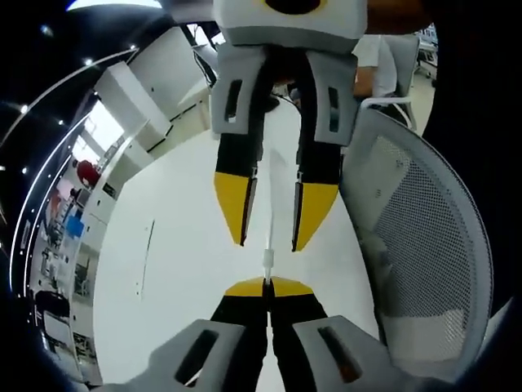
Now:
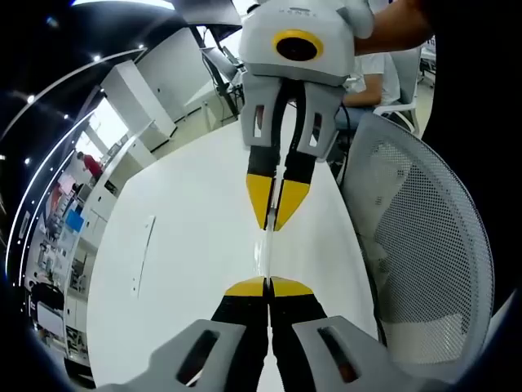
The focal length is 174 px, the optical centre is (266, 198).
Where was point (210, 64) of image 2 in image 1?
[202, 62]
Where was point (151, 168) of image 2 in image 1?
[148, 169]
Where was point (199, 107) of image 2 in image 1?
[194, 104]
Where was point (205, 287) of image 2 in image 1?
[208, 288]
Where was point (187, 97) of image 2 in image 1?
[181, 95]
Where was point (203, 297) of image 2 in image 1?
[206, 298]
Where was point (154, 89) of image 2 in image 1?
[148, 89]
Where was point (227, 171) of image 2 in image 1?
hidden
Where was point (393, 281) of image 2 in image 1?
[394, 276]
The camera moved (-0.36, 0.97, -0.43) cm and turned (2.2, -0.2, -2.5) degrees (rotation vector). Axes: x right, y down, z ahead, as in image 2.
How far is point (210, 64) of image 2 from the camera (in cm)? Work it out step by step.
Match in image 1: (202, 62)
Lens distortion: too large to triangulate
Depth ≈ 63.1 cm
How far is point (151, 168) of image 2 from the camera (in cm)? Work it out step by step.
Match in image 1: (148, 169)
Lens distortion: too large to triangulate
Depth ≈ 85.8 cm
